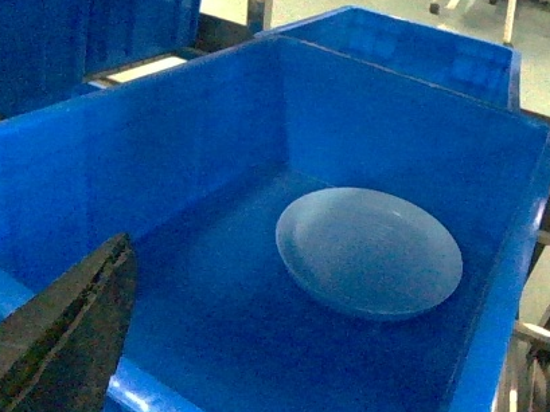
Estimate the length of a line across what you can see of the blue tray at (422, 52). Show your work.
Real size: about 32.2 cm
Edges: (308, 19), (519, 81)
Size in the image = sqrt((519 - 308)^2 + (81 - 19)^2) = 220 px
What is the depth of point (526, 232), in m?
0.342
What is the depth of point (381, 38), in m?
1.016
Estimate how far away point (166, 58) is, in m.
1.115
